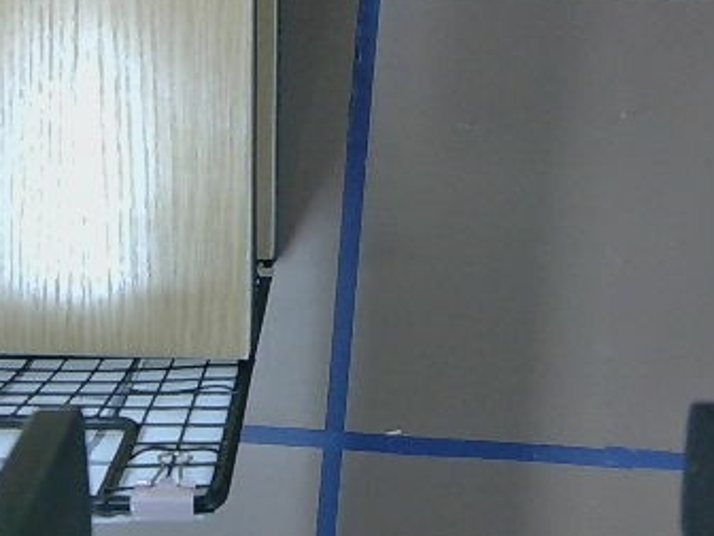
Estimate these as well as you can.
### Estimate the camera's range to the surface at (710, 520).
Around 0.138 metres

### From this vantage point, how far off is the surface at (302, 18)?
Around 0.454 metres

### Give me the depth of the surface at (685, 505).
Around 0.147 metres

